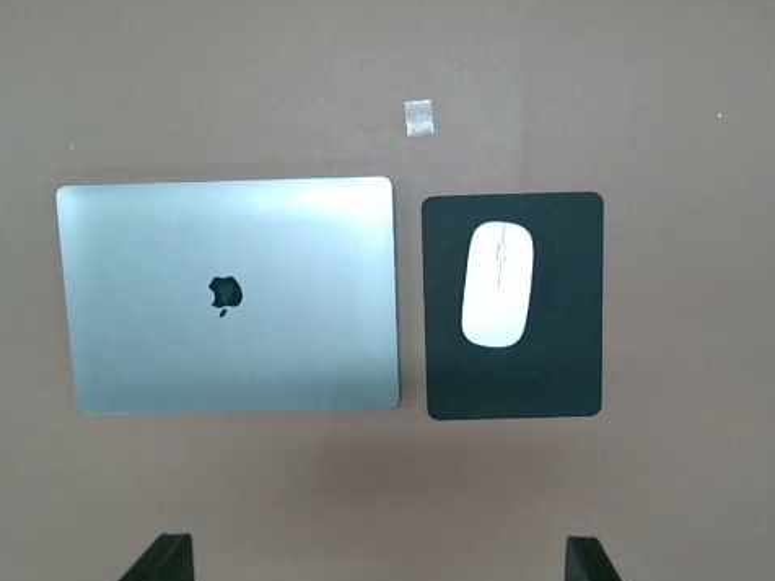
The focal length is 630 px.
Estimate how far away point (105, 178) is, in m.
0.57
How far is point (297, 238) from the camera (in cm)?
56.1
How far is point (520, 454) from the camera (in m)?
0.60
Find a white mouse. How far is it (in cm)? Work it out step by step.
Location: (500, 264)
Edges: (490, 347), (505, 221)
Apparent span = sqrt((505 - 490)^2 + (347 - 221)^2) = 127 px
True span: about 11.5 cm
Distance = focal length * true span / apparent span = 630 * 11.5 / 127 = 57.0 cm
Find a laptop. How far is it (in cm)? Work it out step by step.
Location: (222, 297)
Edges: (67, 302), (394, 291)
Apparent span = sqrt((394 - 67)^2 + (302 - 291)^2) = 327 px
True span: about 30.1 cm
Distance = focal length * true span / apparent span = 630 * 30.1 / 327 = 58.0 cm
